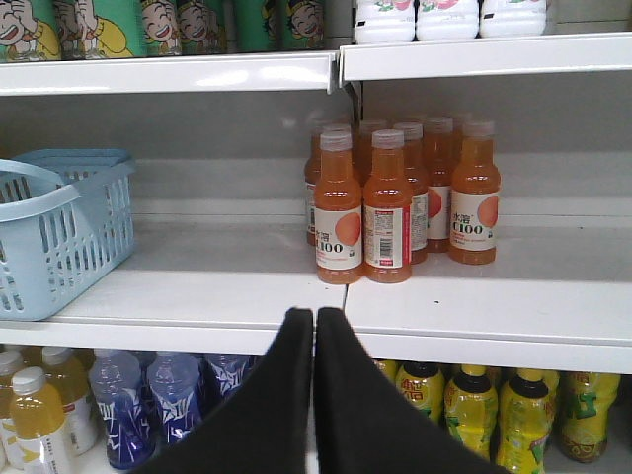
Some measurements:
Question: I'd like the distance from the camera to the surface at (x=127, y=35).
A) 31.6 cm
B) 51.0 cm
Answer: B

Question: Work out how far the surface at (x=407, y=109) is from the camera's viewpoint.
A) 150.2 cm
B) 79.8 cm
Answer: B

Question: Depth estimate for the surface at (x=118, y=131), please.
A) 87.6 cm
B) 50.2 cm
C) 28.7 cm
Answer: A

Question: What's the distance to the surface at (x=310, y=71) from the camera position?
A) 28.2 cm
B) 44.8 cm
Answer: B

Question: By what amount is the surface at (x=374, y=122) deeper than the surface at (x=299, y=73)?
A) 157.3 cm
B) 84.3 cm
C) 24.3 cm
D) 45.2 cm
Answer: C

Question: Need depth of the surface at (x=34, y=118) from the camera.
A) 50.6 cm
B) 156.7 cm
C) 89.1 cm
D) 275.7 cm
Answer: C

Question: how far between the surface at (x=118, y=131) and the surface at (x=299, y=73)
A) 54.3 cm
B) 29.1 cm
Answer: A

